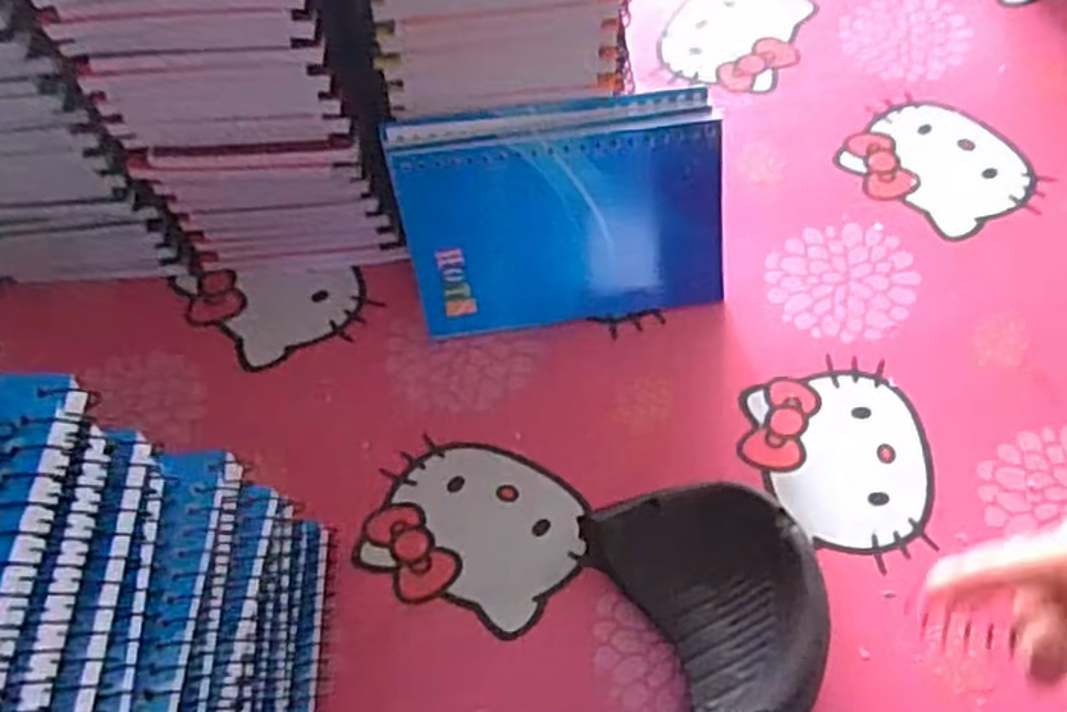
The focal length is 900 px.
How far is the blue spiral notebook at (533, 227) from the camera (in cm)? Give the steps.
Edge pixels: (401, 230), (722, 191)
Actual size ~ 13.6 cm
Apparent size = sqrt((722 - 401)**2 + (230 - 191)**2) = 323 px
Distance = focal length * actual size / apparent size = 900 * 13.6 / 323 = 37.9 cm
